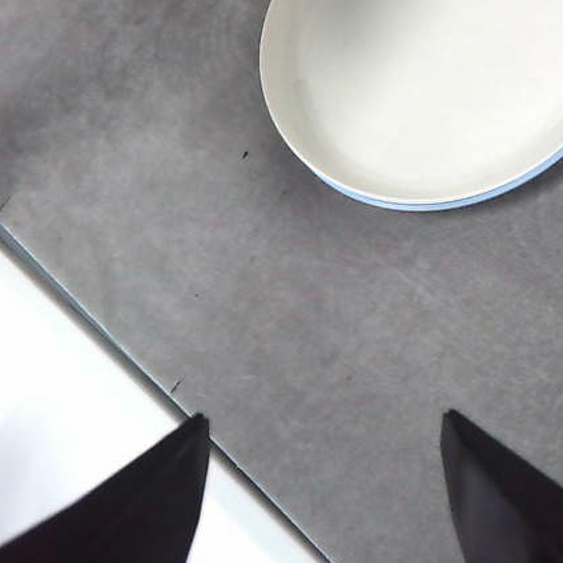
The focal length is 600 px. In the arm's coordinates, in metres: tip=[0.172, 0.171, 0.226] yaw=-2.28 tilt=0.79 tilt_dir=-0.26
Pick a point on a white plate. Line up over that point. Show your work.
White plate: at (446, 79)
Spot straight below the gripper: (484, 466)
Error right in the picture ≈ -0.003 m
Error up in the picture ≈ 0.219 m
Picture right, in the arm's axes = (cos(yaw), sin(yaw)) = (cos(-2.28), sin(-2.28)) = (-0.651, -0.759)
Picture up, in the arm's axes = (-sin(yaw), cos(yaw)) = (0.759, -0.651)
Move = error right × picture right + error up × picture up = -0.003 × (-0.651, -0.759) + 0.219 × (0.759, -0.651) = (0.168, -0.140) m
New position = tip + move = (0.172, 0.171) + (0.168, -0.140) = (0.340, 0.031) m
Length of the move = √(0.168² + (-0.140)²) = 0.219 m
Lined up before moving (within 0.02 m)? 0.219 ≥ 0.02, so no
